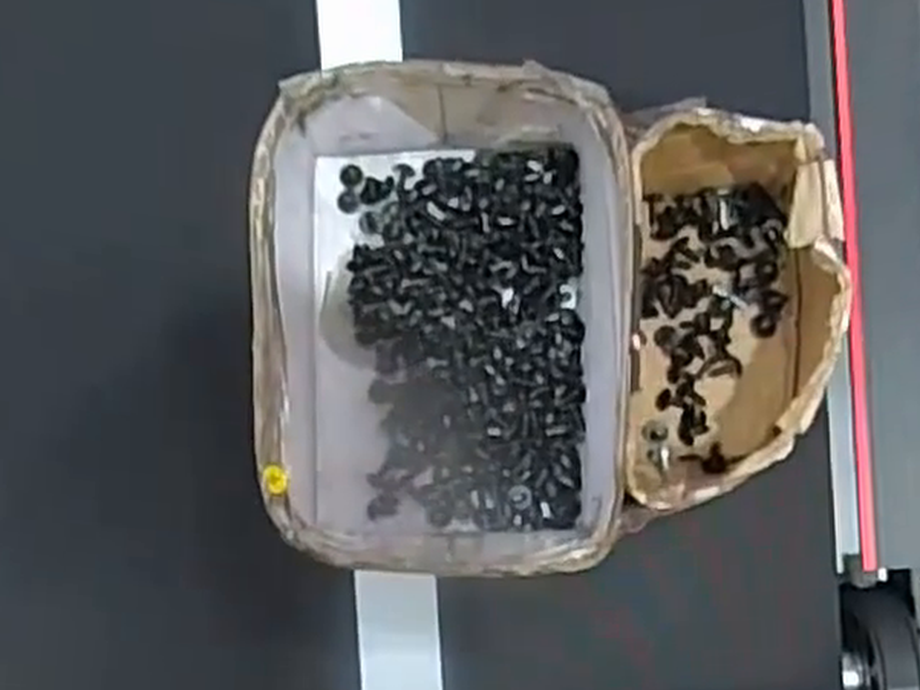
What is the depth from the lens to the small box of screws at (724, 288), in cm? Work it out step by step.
Edges: (688, 102), (686, 510)
True size across the view ≈ 16.2 cm
Size in pixels = sqrt((688 - 686)^2 + (510 - 102)^2) = 408 px
Focal length ≈ 1040 px
Depth = focal length * true size / size in pixels = 1040 * 16.2 / 408 = 41.3 cm
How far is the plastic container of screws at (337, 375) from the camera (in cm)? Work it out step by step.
Edges: (440, 62), (440, 575)
True size across the view ≈ 20.4 cm
Size in pixels = 575 - 62 = 513 px
Depth = focal length * true size / size in pixels = 1040 * 20.4 / 513 = 41.4 cm
